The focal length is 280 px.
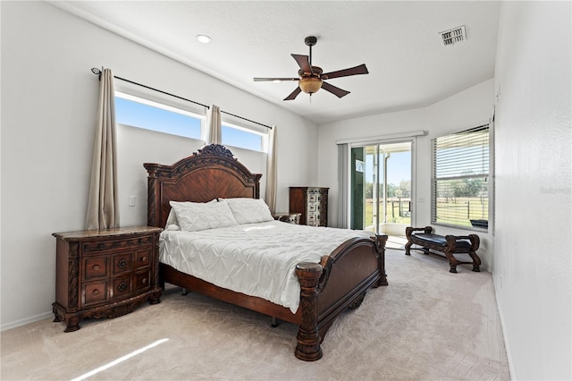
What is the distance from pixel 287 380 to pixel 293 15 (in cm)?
314

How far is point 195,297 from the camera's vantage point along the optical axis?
10.2 ft

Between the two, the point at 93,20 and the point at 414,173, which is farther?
the point at 414,173

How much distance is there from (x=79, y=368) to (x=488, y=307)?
3552 mm

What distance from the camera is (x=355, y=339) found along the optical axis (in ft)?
7.16

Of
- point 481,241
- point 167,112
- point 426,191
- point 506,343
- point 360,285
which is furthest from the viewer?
point 426,191

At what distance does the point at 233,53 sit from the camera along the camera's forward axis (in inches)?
142

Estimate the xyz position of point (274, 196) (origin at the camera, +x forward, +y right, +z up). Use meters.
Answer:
(5.34, -0.21, -0.11)

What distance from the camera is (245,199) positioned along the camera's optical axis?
14.4ft

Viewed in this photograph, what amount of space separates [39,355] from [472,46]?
512 centimetres

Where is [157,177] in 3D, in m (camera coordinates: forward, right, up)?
(3.40, -1.56, 0.16)

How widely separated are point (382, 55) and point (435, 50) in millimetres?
632

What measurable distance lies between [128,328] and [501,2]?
4374 mm

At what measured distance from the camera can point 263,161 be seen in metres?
5.30

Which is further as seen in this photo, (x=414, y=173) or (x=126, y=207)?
(x=414, y=173)

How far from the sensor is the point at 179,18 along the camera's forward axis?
2900 millimetres

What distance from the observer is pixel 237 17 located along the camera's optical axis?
288 cm

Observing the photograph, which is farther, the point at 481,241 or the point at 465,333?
the point at 481,241

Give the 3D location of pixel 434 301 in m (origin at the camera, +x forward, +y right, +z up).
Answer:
(2.98, 1.58, -1.18)

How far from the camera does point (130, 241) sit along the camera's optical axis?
270cm

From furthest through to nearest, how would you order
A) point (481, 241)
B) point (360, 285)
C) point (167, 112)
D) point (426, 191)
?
point (426, 191), point (481, 241), point (167, 112), point (360, 285)

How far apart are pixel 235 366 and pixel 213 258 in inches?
37.7

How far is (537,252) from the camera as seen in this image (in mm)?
1135
